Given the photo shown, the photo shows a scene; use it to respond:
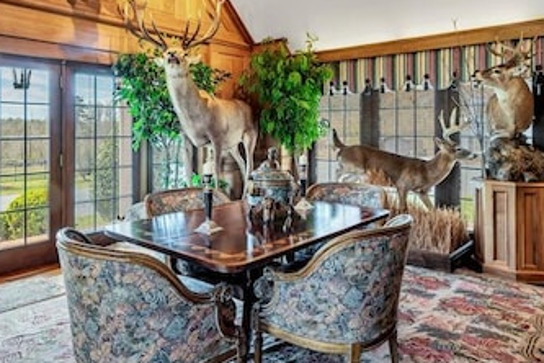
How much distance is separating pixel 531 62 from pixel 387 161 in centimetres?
171

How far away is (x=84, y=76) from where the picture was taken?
455cm

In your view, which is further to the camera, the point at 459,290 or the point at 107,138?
the point at 107,138

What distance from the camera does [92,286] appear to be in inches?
70.8

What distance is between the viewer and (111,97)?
481cm

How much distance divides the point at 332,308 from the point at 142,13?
154 inches

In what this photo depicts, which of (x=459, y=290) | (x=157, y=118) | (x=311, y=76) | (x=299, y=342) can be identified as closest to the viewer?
(x=299, y=342)

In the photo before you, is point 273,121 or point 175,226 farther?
point 273,121

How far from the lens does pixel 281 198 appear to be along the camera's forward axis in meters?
2.71

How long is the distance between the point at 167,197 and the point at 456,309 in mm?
2313

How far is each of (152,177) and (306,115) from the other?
200cm

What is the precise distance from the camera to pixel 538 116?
15.1 ft

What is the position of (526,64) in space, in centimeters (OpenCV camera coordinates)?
(250, -116, 434)

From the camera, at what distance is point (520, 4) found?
4.25m

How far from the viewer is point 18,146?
4.19 meters

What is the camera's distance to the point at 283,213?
2.68 m

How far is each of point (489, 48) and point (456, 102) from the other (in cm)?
71

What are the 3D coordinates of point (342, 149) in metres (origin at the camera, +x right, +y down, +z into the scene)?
(0.81, -0.40, 5.25)

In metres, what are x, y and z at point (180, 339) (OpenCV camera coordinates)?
(-0.38, 0.63, 1.93)

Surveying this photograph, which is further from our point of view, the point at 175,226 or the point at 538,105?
the point at 538,105

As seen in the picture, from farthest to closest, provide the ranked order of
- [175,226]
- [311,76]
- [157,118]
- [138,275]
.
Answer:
[311,76] → [157,118] → [175,226] → [138,275]

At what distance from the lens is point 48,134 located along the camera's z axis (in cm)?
437

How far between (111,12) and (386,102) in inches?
136
